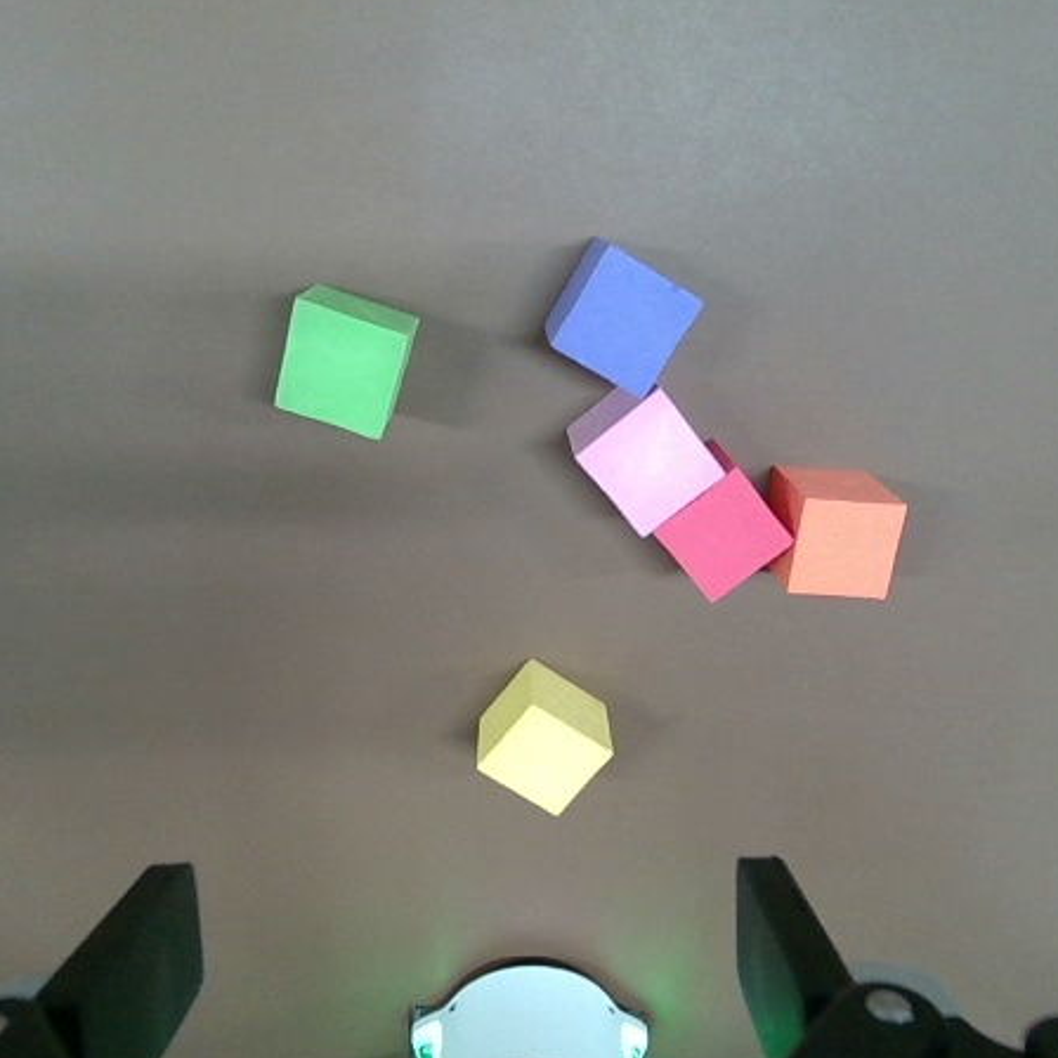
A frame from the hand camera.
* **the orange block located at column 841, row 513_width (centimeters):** 6.3
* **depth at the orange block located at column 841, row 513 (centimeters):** 51.5
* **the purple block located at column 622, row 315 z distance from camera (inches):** 18.5
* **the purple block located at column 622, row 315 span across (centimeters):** 6.4
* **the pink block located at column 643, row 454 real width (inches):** 2.3
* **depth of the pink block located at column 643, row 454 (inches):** 19.6
